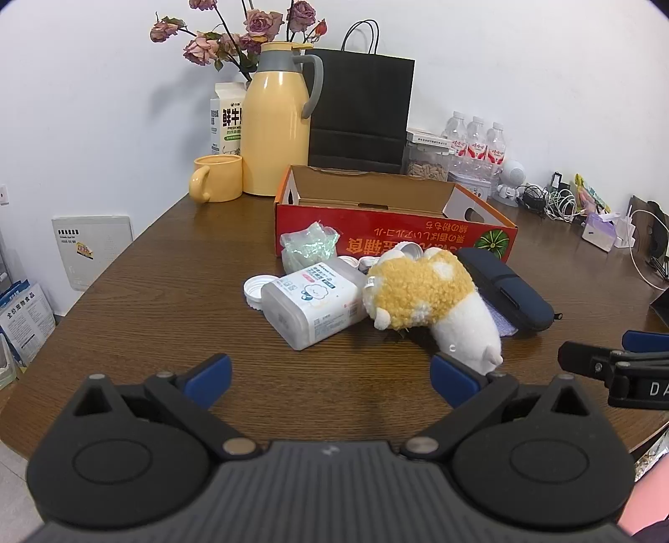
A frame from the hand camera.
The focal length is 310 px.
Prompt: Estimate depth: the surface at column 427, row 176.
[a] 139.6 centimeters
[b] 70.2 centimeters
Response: b

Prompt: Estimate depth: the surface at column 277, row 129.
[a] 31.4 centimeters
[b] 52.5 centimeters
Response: b

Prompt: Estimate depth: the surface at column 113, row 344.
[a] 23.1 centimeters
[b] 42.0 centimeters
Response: a

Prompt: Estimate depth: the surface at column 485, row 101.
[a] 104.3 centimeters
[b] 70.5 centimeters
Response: b

